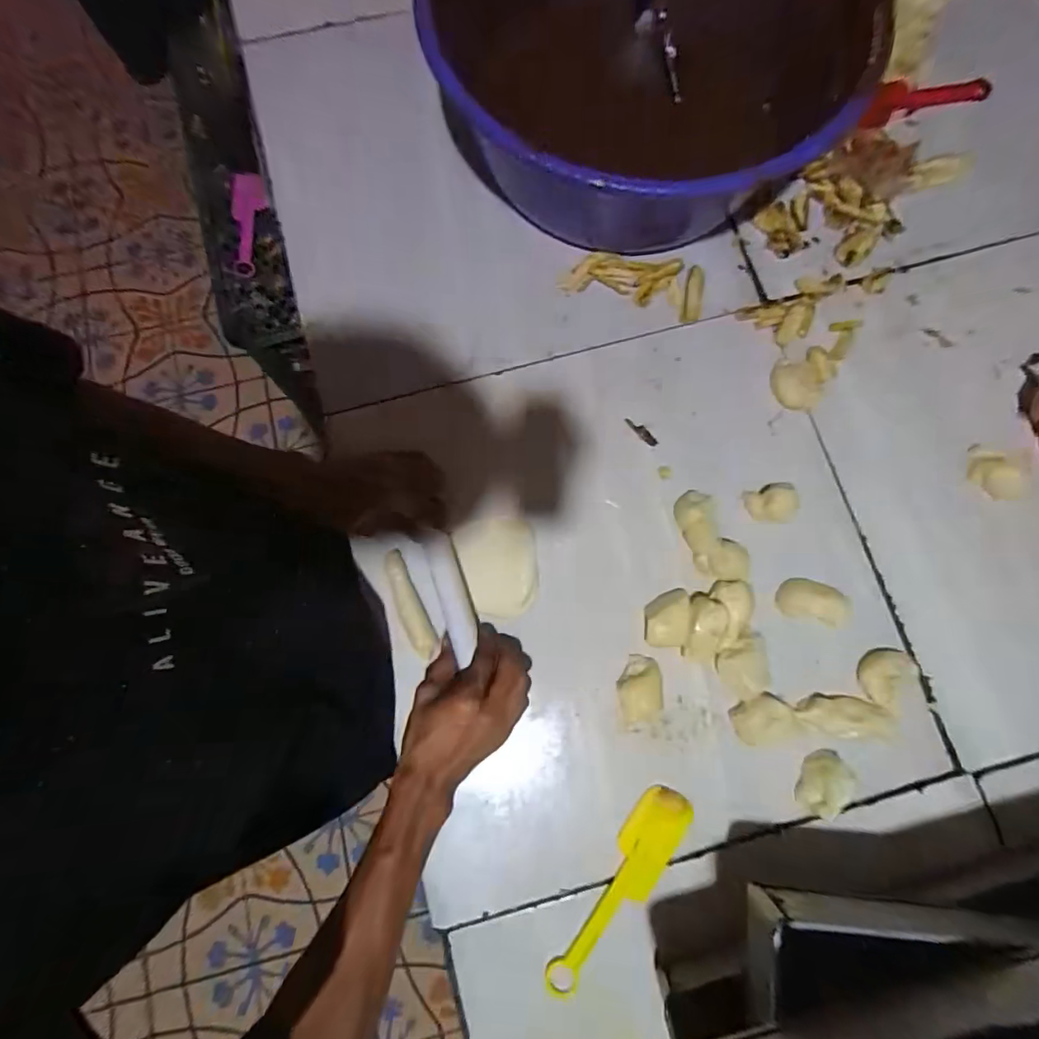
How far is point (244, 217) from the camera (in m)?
0.74
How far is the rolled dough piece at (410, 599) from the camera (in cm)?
48.5
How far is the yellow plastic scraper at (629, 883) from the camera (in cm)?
44.2
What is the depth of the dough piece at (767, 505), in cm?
49.4
